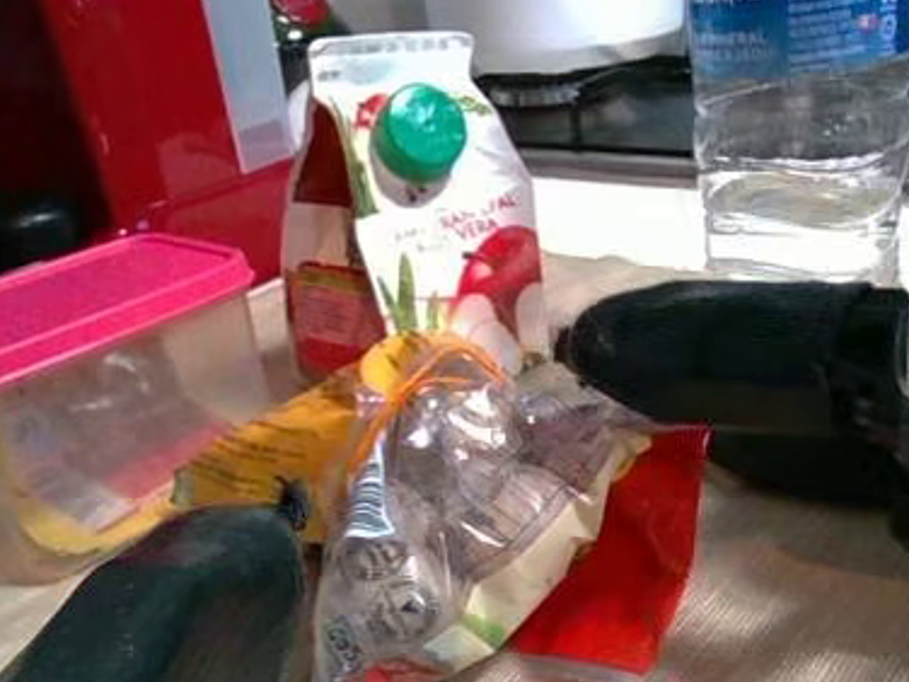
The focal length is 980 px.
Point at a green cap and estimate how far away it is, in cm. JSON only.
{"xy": [419, 126], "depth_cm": 29.3}
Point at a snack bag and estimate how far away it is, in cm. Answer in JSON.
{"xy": [409, 223], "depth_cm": 29.7}
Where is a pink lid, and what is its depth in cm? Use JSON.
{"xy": [22, 325], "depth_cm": 23.7}
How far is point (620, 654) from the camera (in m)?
0.205
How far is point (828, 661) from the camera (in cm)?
20.3
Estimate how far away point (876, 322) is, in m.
0.170
